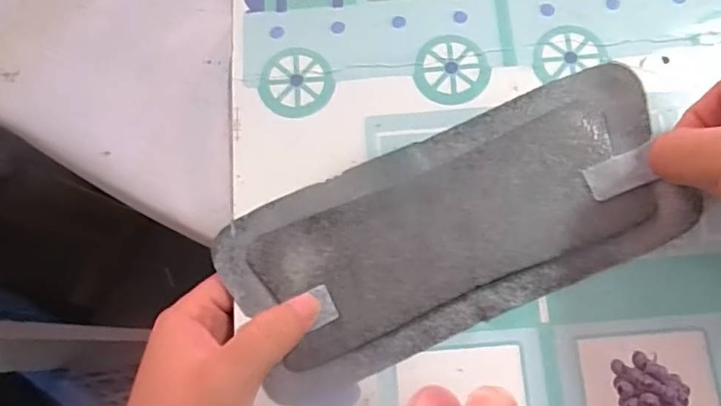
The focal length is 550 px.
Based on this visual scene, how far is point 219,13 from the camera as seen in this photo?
320 mm

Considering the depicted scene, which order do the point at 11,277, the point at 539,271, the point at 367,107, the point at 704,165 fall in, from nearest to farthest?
the point at 704,165, the point at 539,271, the point at 367,107, the point at 11,277

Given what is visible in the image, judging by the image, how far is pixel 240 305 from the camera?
0.278 m

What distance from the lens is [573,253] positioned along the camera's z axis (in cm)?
27.0

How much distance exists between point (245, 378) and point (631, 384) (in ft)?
0.579

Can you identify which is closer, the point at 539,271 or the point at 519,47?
the point at 539,271

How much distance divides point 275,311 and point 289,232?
0.042 m

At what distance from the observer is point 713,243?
0.871ft

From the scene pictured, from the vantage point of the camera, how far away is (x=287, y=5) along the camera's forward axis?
317mm

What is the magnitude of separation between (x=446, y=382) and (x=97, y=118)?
0.758ft

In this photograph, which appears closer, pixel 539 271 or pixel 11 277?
pixel 539 271

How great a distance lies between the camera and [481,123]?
0.290 meters

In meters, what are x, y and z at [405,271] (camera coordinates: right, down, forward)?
(0.022, 0.034, 0.271)

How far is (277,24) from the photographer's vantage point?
31.4cm

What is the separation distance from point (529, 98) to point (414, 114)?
0.062m

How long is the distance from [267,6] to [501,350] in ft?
0.739

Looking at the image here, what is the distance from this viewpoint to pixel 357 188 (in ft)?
0.935

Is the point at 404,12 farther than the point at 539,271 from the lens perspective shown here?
Yes

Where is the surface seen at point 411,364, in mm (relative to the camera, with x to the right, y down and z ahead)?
(25, 78, 266)

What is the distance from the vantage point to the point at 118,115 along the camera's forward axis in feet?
1.010

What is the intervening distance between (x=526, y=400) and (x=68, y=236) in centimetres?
107.4

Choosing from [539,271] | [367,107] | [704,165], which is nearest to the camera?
[704,165]

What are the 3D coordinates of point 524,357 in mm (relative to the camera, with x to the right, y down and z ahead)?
(79, 73, 261)
